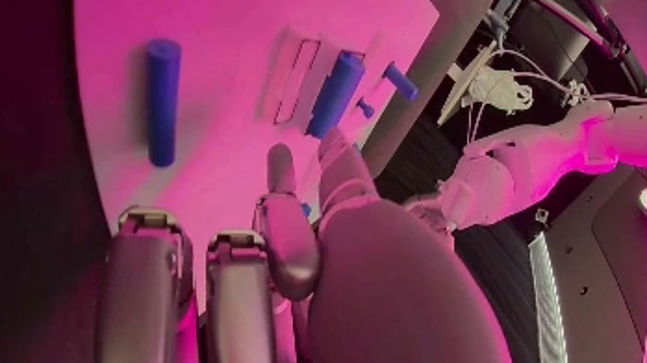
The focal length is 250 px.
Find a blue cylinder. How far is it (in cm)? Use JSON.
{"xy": [164, 104], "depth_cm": 8.4}
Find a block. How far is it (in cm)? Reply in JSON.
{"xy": [336, 93], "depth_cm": 17.4}
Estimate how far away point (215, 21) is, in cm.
9.2
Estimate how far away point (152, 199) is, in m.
0.13
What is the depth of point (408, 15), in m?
0.23
